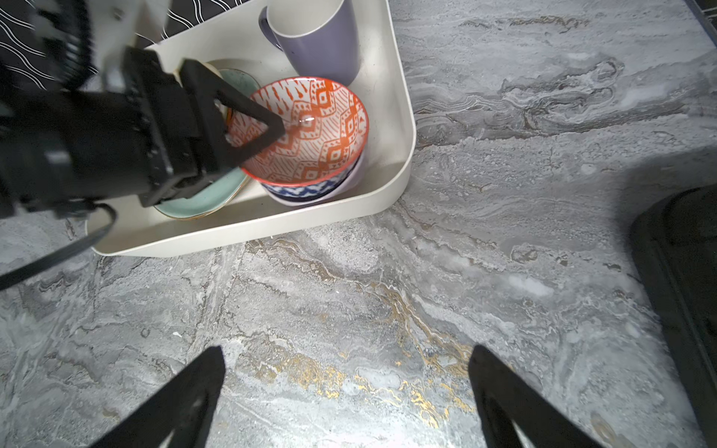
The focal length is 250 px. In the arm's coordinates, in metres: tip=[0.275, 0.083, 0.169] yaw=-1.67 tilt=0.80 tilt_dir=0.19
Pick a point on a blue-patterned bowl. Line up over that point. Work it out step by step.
Blue-patterned bowl: pixel (306, 191)
Spot straight below the gripper: (391, 322)
Error right in the image ≈ -0.059 m
Error up in the image ≈ 0.105 m
Image right, in the arm's axes = (cos(yaw), sin(yaw)) = (cos(-1.67), sin(-1.67)) = (-0.099, -0.995)
Image up, in the arm's axes = (-sin(yaw), cos(yaw)) = (0.995, -0.099)
Move = error right * image right + error up * image up = -0.059 * (-0.099, -0.995) + 0.105 * (0.995, -0.099) = (0.110, 0.048) m
Goal = tip + move = (0.275, 0.083) + (0.110, 0.048) = (0.385, 0.131) m
Distance to move = sqrt(0.110^2 + 0.048^2) = 0.120 m
Lined up to begin with (within 0.02 m)? 0.120 >= 0.02, so no
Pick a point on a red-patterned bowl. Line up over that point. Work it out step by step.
Red-patterned bowl: pixel (322, 128)
Spot straight below the gripper: (391, 322)
Error right in the image ≈ -0.058 m
Error up in the image ≈ 0.186 m
Image right, in the arm's axes = (cos(yaw), sin(yaw)) = (cos(-1.67), sin(-1.67)) = (-0.099, -0.995)
Image up, in the arm's axes = (-sin(yaw), cos(yaw)) = (0.995, -0.099)
Move = error right * image right + error up * image up = -0.058 * (-0.099, -0.995) + 0.186 * (0.995, -0.099) = (0.191, 0.039) m
Goal = tip + move = (0.275, 0.083) + (0.191, 0.039) = (0.466, 0.122) m
Distance to move = sqrt(0.191^2 + 0.039^2) = 0.195 m
Lined up to begin with (within 0.02 m)? 0.195 >= 0.02, so no
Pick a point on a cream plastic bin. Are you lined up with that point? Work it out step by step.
Cream plastic bin: pixel (272, 221)
Spot straight below the gripper: (391, 322)
Error right in the image ≈ -0.090 m
Error up in the image ≈ 0.082 m
Image right, in the arm's axes = (cos(yaw), sin(yaw)) = (cos(-1.67), sin(-1.67)) = (-0.099, -0.995)
Image up, in the arm's axes = (-sin(yaw), cos(yaw)) = (0.995, -0.099)
Move = error right * image right + error up * image up = -0.090 * (-0.099, -0.995) + 0.082 * (0.995, -0.099) = (0.091, 0.081) m
Goal = tip + move = (0.275, 0.083) + (0.091, 0.081) = (0.366, 0.164) m
Distance to move = sqrt(0.091^2 + 0.081^2) = 0.122 m
Lined up (within 0.02 m)? 0.122 >= 0.02, so no
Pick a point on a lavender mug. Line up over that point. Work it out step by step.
Lavender mug: pixel (322, 42)
Spot straight below the gripper: (391, 322)
Error right in the image ≈ -0.043 m
Error up in the image ≈ 0.246 m
Image right, in the arm's axes = (cos(yaw), sin(yaw)) = (cos(-1.67), sin(-1.67)) = (-0.099, -0.995)
Image up, in the arm's axes = (-sin(yaw), cos(yaw)) = (0.995, -0.099)
Move = error right * image right + error up * image up = -0.043 * (-0.099, -0.995) + 0.246 * (0.995, -0.099) = (0.249, 0.018) m
Goal = tip + move = (0.275, 0.083) + (0.249, 0.018) = (0.524, 0.101) m
Distance to move = sqrt(0.249^2 + 0.018^2) = 0.250 m
Lined up to begin with (within 0.02 m)? 0.250 >= 0.02, so no
